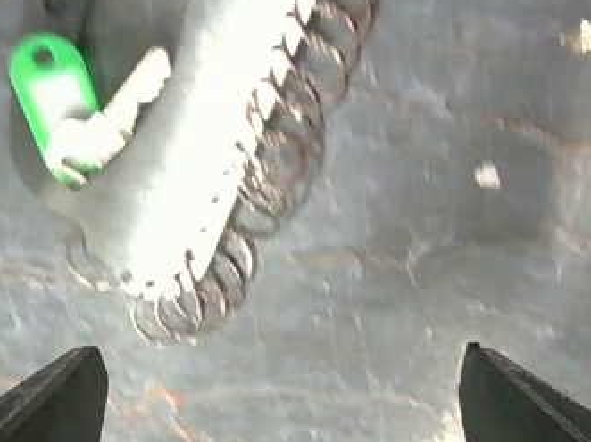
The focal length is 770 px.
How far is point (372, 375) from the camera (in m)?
0.250
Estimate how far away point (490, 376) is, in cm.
12.9
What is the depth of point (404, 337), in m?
0.244
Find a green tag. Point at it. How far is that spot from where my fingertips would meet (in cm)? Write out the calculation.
Where the fingertips would meet: pixel (280, 367), depth ≈ 14.9 cm
Green tag: pixel (50, 73), depth ≈ 22.9 cm
Ahead = object depth - fingertip depth = 22.9 - 14.9 = 8.0 cm
Right of the fingertips ≈ -7.0 cm
Down from the fingertips ≈ -7.8 cm
Total distance = sqrt(ahead^2 + right^2 + down^2) = sqrt(8.0^2 + (-7.0)^2 + (-7.8)^2) = 13.2 cm
